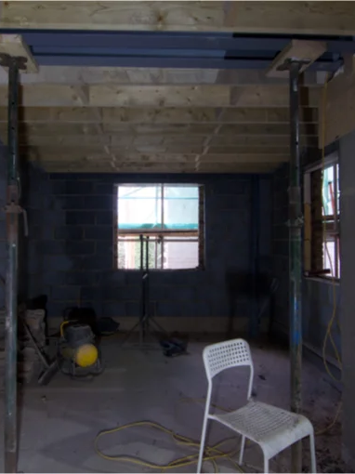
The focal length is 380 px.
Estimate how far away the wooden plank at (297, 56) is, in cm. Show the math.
Edge pixels: (266, 75), (326, 43)
Physical size ≈ 35.3 cm
Size in the image = √((326 − 266)² + (75 − 43)²) = 68 px
Distance = focal length × physical size / size in the image = 380 × 35.3 / 68 = 197.3 cm
